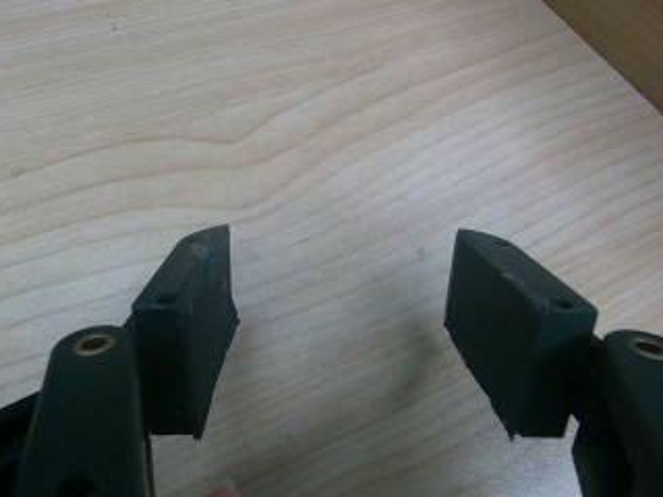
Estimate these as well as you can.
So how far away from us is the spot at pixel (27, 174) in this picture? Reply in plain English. I'd say 0.130 m.
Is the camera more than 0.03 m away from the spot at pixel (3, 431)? Yes.
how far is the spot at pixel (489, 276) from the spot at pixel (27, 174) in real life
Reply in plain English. Roughly 0.133 m.
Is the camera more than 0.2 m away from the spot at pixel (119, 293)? No.
